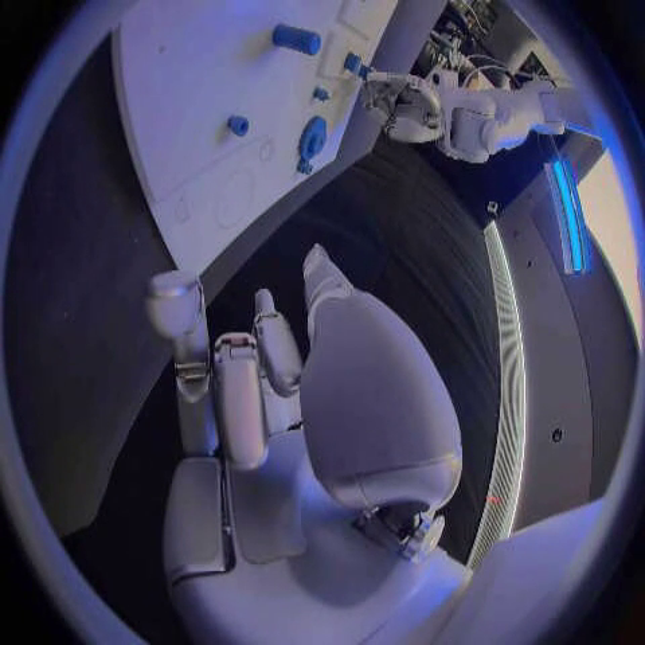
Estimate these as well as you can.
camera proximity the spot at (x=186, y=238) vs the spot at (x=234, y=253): spot at (x=186, y=238)
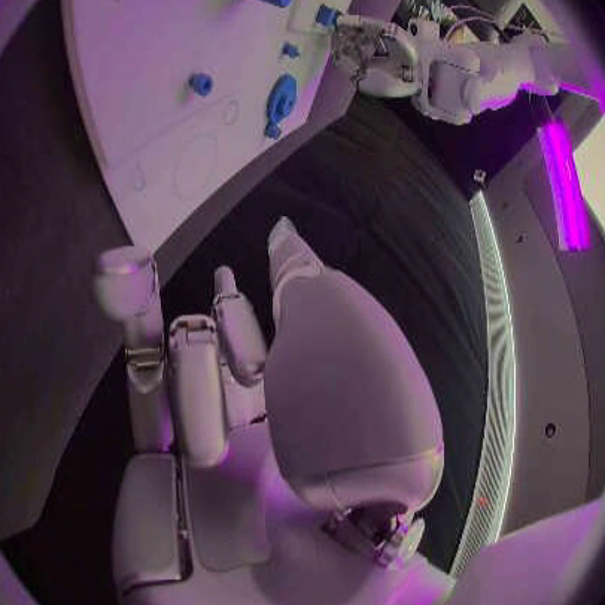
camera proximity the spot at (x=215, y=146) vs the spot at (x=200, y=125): spot at (x=200, y=125)
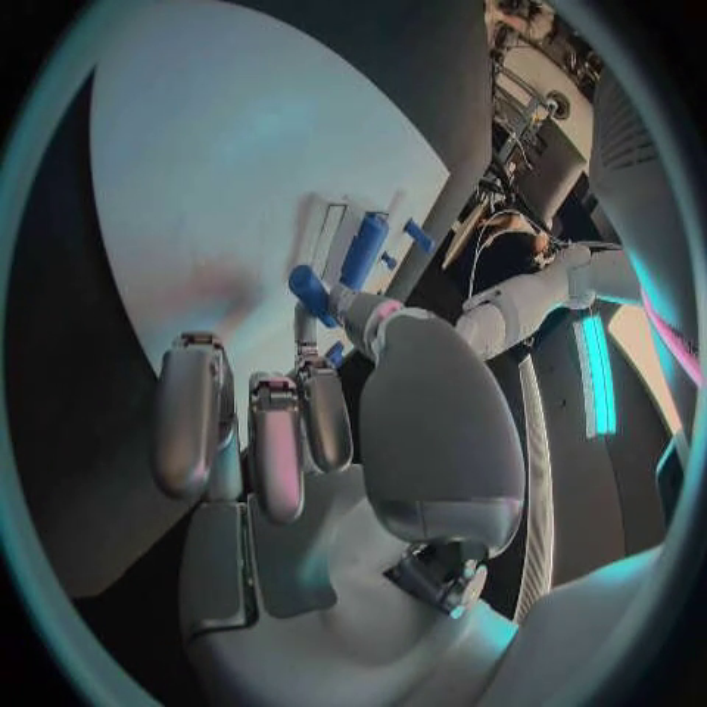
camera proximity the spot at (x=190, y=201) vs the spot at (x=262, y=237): spot at (x=190, y=201)
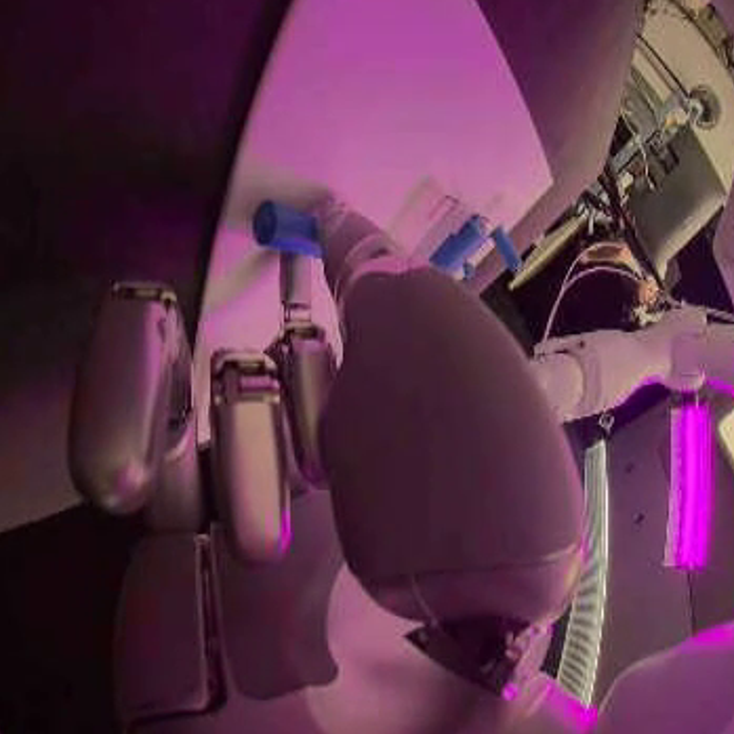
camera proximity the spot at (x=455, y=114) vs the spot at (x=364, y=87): spot at (x=364, y=87)
